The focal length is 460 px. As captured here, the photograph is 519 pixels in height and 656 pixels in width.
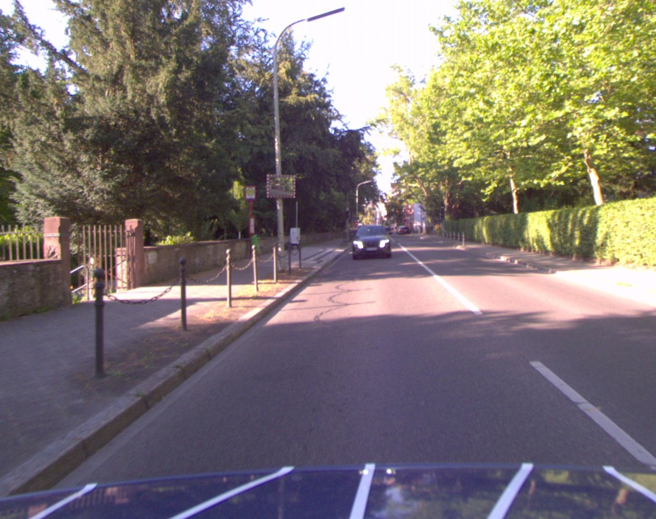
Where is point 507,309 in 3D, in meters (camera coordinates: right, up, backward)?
(3.40, -0.93, -8.50)

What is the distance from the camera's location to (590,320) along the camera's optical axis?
7356 mm

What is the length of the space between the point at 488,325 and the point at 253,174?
118ft

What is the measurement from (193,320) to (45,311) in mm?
2497

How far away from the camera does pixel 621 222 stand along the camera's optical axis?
13039 millimetres

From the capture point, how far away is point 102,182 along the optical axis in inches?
472

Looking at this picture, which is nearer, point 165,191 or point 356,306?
point 356,306

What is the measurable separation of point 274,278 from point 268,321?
5.91 meters

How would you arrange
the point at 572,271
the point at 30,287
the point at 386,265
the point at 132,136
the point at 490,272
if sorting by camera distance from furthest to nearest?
the point at 386,265, the point at 490,272, the point at 572,271, the point at 132,136, the point at 30,287

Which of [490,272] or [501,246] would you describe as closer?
[490,272]

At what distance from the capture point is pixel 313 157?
33106 mm

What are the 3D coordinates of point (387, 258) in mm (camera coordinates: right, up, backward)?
(2963, 74, -22227)

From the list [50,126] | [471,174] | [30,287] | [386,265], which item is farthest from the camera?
[471,174]

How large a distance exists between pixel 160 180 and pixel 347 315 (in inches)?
317

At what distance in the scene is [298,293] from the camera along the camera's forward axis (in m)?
12.2

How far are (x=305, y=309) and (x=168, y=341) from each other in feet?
11.0

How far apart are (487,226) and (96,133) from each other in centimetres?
2466

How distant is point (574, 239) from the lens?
54.3 ft

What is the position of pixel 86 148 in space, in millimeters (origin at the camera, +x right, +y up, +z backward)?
(-5734, 2680, -11639)

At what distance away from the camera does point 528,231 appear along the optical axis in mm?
21765

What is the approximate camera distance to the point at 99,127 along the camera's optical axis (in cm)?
1169

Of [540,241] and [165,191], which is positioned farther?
[540,241]

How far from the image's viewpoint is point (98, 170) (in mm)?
13231
